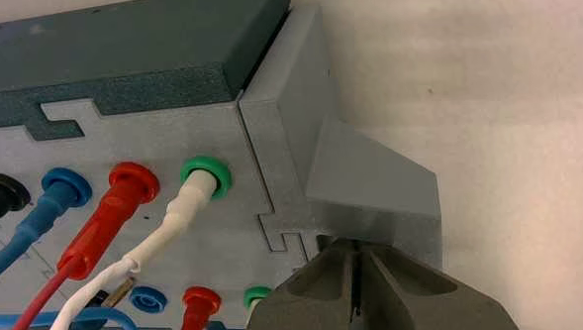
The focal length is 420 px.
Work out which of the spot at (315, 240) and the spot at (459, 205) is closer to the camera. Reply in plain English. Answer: The spot at (315, 240), I think.
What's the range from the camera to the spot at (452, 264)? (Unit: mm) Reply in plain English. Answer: Looks like 244 mm.
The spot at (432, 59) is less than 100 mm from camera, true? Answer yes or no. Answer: no
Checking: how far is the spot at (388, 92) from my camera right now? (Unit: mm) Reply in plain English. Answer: Depth: 184 mm.
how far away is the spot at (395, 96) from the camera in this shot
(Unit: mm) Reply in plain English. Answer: Depth: 185 mm.
